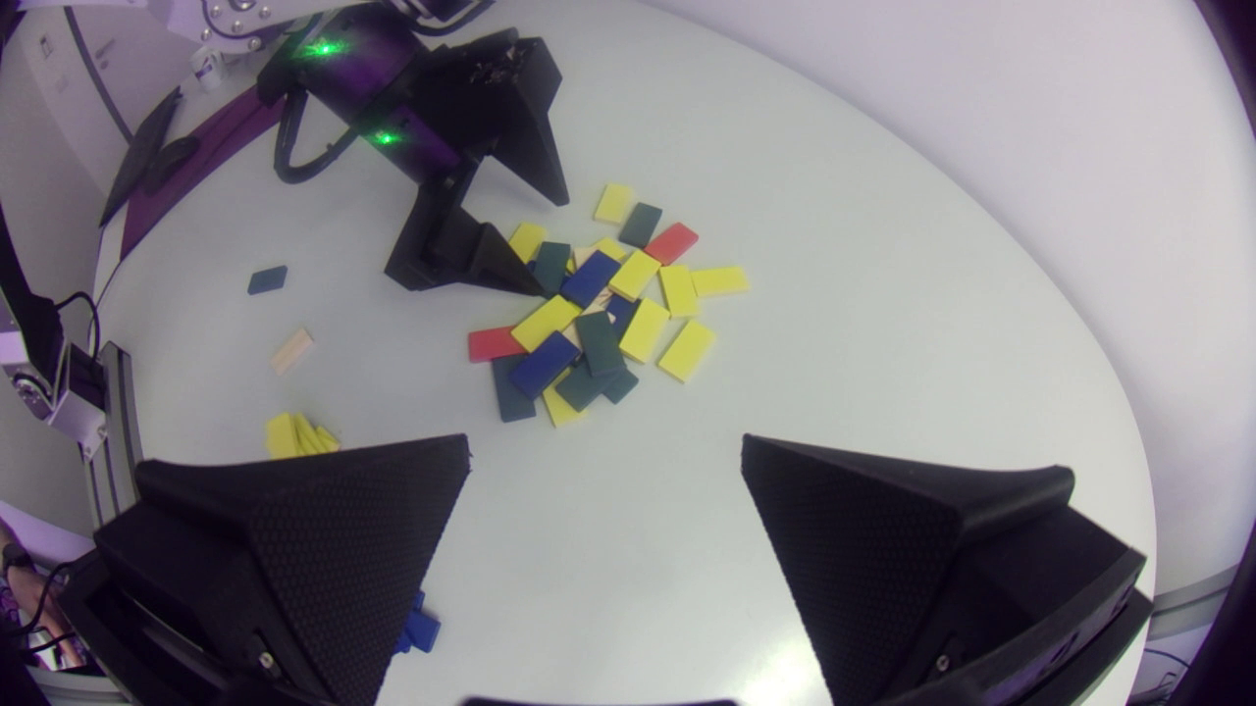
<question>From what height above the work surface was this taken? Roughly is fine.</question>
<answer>It's 10 inches up.</answer>
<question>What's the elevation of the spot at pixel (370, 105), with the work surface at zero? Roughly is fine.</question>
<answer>Its height is 6 inches.</answer>
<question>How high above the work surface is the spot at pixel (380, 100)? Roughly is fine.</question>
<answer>It's 6 inches up.</answer>
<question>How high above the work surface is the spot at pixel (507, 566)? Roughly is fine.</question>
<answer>Its height is 0 inches.</answer>
